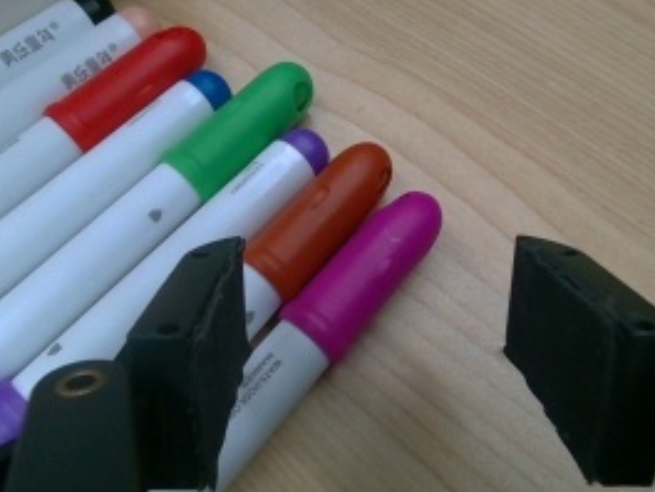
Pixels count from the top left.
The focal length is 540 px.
**Question:** how far the magenta-capped marker at x=360, y=272 from pixel x=482, y=209
(a) 5 centimeters
(b) 9 centimeters
(c) 1 centimeter
(d) 2 centimeters
**Answer:** a

**Question:** Is pixel x=604, y=78 at a shallower depth than the magenta-capped marker at x=360, y=272?
(a) Yes
(b) No
**Answer:** b

**Question:** What's the range from the camera to pixel x=442, y=162?
(a) 15 centimeters
(b) 9 centimeters
**Answer:** a

**Question:** What depth does the camera see pixel x=482, y=209 at?
(a) 7 centimeters
(b) 64 centimeters
(c) 15 centimeters
(d) 31 centimeters
**Answer:** c

**Question:** Which sits closer to the camera, pixel x=403, y=170 or pixel x=73, y=177, in this frame?
(a) pixel x=403, y=170
(b) pixel x=73, y=177
**Answer:** b

**Question:** Tell me which of pixel x=184, y=306 and pixel x=23, y=88 sits nearer to the lens.
(a) pixel x=23, y=88
(b) pixel x=184, y=306
**Answer:** b

**Question:** dist pixel x=23, y=88 to pixel x=604, y=78?
(a) 17 centimeters
(b) 8 centimeters
(c) 37 centimeters
**Answer:** a

